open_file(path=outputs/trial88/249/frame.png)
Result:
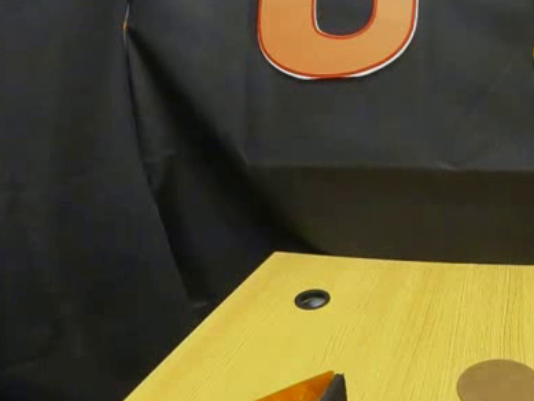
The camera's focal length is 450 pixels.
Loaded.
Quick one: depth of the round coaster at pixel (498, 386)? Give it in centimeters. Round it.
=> 31cm
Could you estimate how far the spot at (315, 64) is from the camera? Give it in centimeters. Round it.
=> 55cm
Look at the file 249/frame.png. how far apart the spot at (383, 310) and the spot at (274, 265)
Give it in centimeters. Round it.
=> 20cm
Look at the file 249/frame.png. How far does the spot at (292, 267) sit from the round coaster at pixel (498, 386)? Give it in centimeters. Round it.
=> 35cm
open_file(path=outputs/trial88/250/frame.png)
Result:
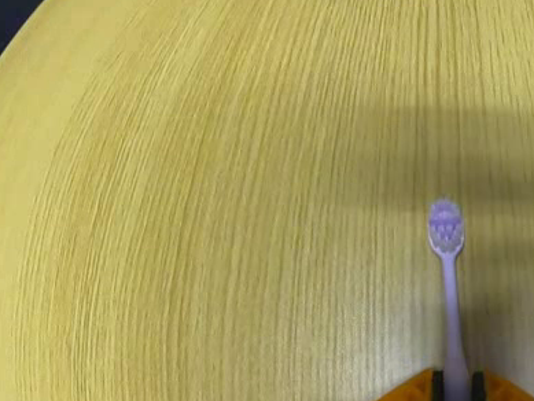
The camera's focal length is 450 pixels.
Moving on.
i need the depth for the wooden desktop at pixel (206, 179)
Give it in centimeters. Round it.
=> 22cm
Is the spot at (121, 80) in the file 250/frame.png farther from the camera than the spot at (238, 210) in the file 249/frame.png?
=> No
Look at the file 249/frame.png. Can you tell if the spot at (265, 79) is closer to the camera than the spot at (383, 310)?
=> No
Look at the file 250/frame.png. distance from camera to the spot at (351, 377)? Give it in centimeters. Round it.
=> 16cm
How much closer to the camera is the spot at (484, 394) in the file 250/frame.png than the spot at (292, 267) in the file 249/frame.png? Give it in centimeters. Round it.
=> 50cm
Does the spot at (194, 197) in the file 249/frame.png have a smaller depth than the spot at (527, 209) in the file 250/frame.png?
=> No
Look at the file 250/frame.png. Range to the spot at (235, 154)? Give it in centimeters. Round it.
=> 22cm
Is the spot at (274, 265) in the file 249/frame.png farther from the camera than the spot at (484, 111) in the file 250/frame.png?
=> Yes
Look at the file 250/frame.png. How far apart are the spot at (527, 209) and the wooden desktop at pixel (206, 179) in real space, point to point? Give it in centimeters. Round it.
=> 15cm
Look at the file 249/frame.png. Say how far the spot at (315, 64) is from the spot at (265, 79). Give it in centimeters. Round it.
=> 8cm
